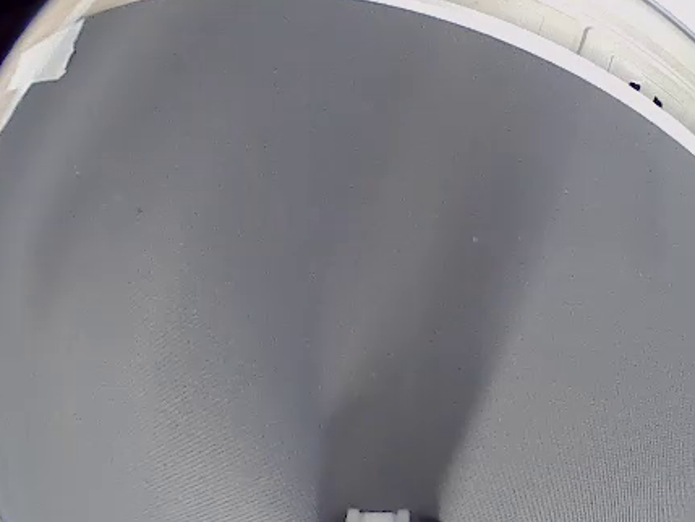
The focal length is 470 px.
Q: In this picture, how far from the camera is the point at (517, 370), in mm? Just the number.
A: 77
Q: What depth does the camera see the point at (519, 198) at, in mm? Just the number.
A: 80
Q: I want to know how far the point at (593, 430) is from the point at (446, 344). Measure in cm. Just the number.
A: 3.7
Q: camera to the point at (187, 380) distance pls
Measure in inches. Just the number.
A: 3.3
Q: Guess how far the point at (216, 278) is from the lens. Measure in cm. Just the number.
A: 8.2
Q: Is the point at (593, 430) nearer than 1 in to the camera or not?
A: nope
